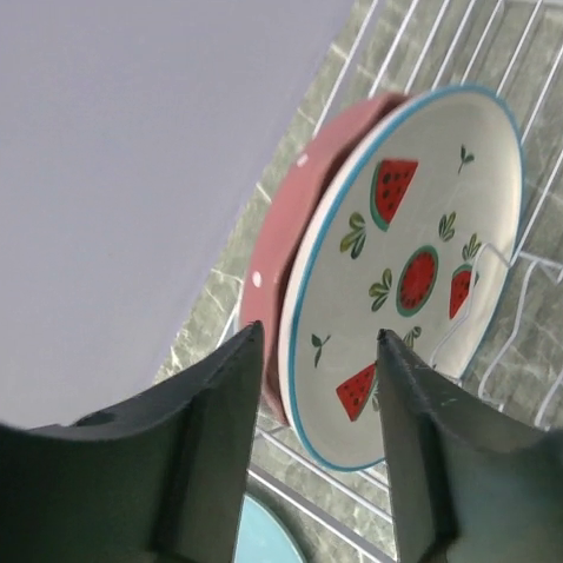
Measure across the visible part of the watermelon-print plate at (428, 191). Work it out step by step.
Real size ≈ 19.1 cm
Edges: (319, 460), (479, 87)
Size in the image = √((479 - 319)² + (460 - 87)²) = 406 px
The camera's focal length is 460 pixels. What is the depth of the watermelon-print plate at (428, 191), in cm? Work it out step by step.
Depth = focal length × real size / size in the image = 460 × 19.1 / 406 = 21.6 cm
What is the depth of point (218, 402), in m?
0.10
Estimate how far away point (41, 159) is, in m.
0.28
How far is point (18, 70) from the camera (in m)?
0.25
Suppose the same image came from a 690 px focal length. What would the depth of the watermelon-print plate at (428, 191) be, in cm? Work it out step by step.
Depth = focal length × real size / size in the image = 690 × 19.1 / 406 = 32.5 cm
